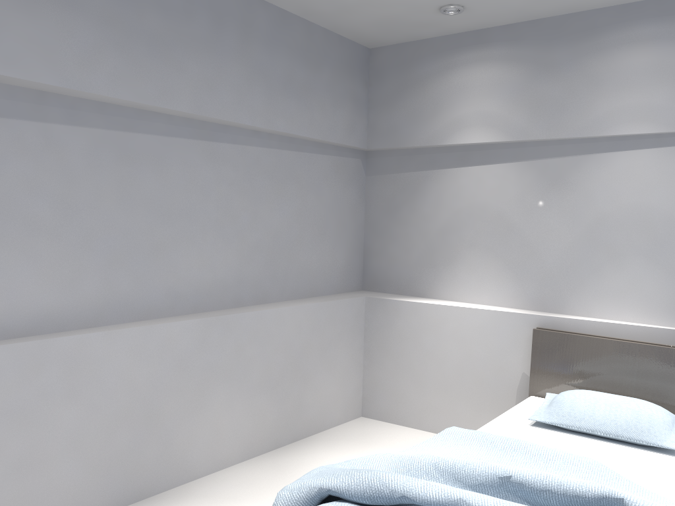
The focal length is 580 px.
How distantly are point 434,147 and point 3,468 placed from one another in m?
3.21

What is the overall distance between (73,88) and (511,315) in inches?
110

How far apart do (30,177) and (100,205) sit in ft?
1.15

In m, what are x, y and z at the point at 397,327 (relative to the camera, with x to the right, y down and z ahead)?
(0.43, 0.53, 4.16)

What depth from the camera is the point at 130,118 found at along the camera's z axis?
2959 mm

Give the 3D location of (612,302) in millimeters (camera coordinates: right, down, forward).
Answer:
(1651, 299, 3516)

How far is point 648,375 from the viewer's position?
10.5ft

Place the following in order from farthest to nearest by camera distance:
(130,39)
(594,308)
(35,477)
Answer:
(594,308) > (130,39) > (35,477)

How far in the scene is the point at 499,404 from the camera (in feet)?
12.5

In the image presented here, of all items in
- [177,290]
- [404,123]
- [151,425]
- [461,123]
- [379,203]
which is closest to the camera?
[151,425]

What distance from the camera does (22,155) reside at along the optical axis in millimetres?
2555

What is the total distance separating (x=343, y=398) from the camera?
13.7 ft

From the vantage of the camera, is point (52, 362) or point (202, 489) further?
point (202, 489)

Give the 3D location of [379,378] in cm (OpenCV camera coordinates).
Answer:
(30, 91, 426)

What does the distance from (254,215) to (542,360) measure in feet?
6.50

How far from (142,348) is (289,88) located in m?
1.83

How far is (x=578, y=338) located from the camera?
3430mm

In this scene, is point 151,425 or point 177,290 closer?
point 151,425

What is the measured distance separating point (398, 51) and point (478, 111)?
2.62ft

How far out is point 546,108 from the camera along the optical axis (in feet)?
12.0

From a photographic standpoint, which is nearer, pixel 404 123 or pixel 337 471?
pixel 337 471

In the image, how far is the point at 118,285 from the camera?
2.96 m

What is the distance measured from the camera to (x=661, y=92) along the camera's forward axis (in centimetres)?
328
